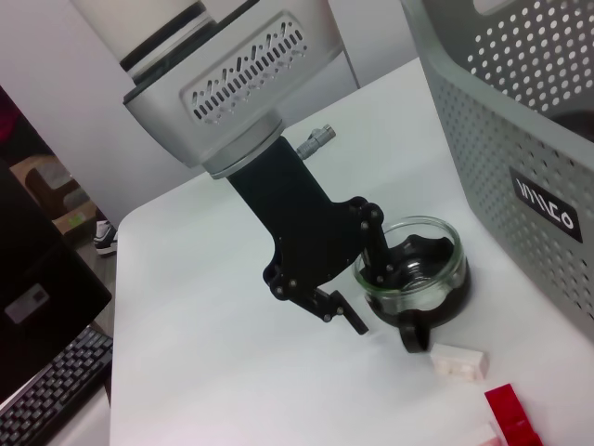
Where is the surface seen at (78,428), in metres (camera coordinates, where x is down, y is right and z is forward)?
(0.265, -0.294, 0.745)

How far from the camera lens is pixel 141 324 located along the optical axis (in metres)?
0.519

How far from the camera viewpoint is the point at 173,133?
0.816ft

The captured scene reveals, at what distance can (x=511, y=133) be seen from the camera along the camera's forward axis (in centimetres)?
27.7

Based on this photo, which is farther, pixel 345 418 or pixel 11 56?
pixel 11 56

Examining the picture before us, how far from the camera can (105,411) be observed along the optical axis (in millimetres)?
749

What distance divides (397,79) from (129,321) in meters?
0.414

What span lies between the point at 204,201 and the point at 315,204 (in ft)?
1.195

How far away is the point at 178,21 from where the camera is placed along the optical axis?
0.791 feet

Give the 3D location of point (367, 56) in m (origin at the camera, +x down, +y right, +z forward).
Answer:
(-0.222, 0.084, 0.737)

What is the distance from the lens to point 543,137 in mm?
237

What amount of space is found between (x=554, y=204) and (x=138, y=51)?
204 mm

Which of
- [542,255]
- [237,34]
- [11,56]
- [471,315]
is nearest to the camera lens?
[237,34]

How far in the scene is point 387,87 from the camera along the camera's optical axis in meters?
0.680

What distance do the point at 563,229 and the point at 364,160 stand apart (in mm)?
314

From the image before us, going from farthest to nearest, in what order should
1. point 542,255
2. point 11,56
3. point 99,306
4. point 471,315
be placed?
point 99,306 > point 11,56 > point 471,315 > point 542,255

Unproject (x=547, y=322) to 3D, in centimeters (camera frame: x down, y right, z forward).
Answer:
(5.9, 15.0, 34.7)

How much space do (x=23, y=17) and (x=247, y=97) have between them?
0.491m

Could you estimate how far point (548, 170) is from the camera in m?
0.259

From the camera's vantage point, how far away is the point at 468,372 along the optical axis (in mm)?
337

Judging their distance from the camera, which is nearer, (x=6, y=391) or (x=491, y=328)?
(x=491, y=328)

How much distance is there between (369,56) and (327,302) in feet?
1.571

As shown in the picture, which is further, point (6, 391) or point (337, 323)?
point (6, 391)
